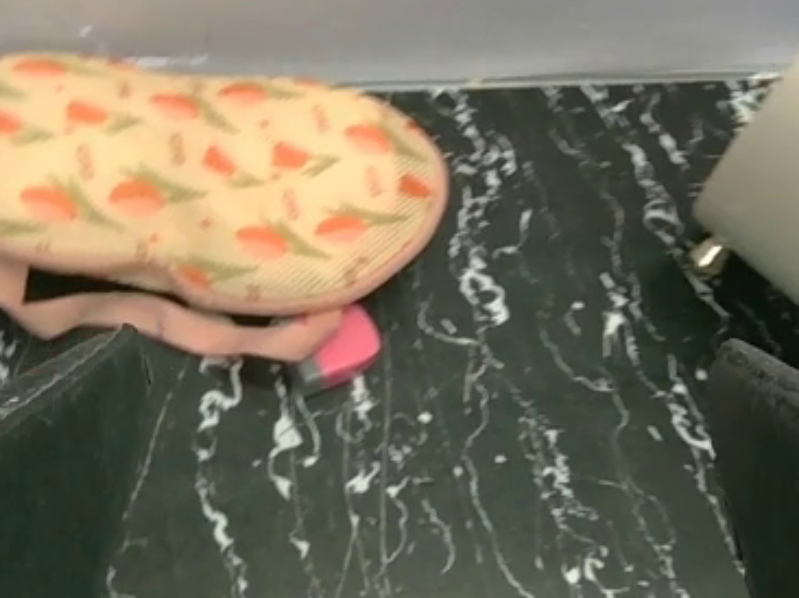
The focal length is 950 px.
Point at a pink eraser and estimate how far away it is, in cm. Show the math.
Location: (339, 361)
Edges: (311, 390), (372, 321)
Span in the image = sqrt((372 - 311)^2 + (390 - 321)^2) = 92 px
Physical span ≈ 5.3 cm
Depth = focal length * physical span / span in the image = 950 * 5.3 / 92 = 54.7 cm
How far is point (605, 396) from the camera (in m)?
0.579
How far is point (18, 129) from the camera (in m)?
0.520
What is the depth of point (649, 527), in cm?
53.4
